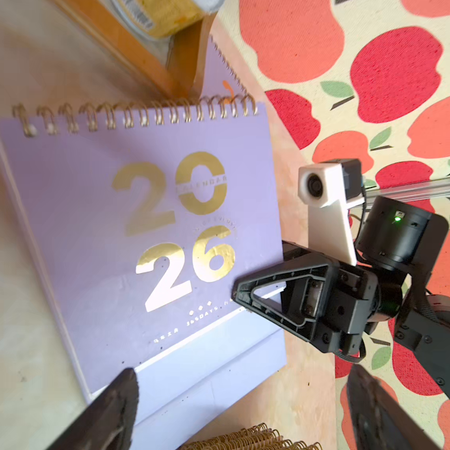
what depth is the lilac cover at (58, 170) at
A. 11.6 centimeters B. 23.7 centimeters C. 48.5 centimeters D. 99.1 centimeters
A. 11.6 centimeters
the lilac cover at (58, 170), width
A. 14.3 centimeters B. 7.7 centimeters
A. 14.3 centimeters
